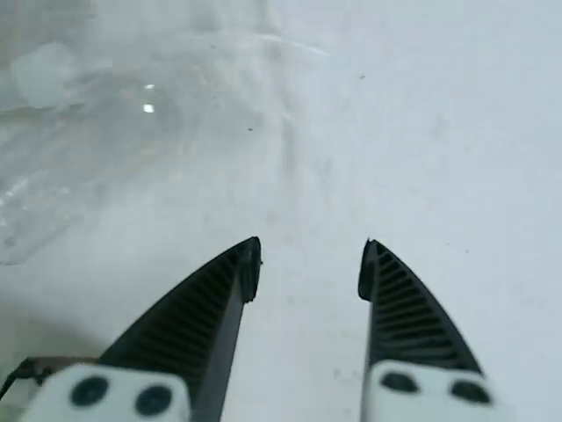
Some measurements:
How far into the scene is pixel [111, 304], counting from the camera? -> roughly 210 mm
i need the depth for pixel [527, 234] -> roughly 214 mm
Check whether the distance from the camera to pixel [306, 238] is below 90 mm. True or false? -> false
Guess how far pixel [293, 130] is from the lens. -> roughly 187 mm
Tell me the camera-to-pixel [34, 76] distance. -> roughly 171 mm
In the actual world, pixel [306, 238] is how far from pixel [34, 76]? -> roughly 143 mm
